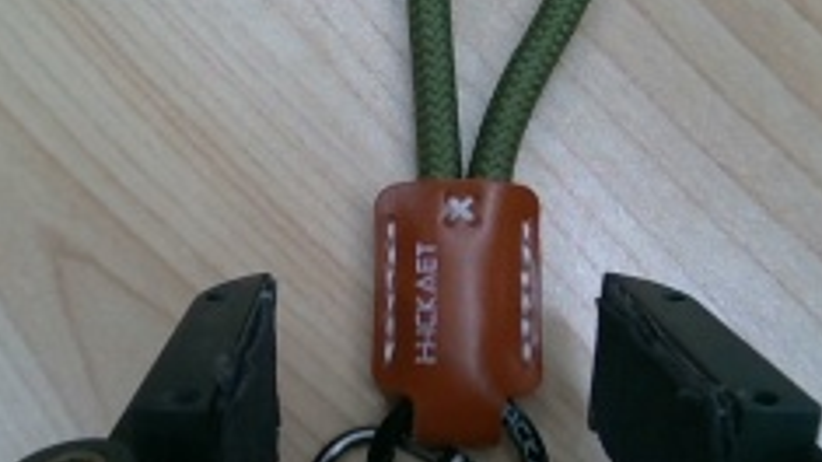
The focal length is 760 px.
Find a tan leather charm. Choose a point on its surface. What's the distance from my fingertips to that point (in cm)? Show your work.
Where the fingertips would meet: at (432, 348), depth ≈ 11.2 cm
Tan leather charm: at (459, 306), depth ≈ 11.2 cm
Forward = object depth - fingertip depth = 11.2 - 11.2 = 0.0 cm
Right of the fingertips ≈ 0.4 cm
Down from the fingertips ≈ -0.6 cm
Distance = √(forward² + right² + down²) = √(0.0² + 0.4² + (-0.6)²) = 0.7 cm
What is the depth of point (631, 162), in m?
0.125
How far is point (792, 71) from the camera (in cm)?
12.5
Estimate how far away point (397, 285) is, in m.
0.115
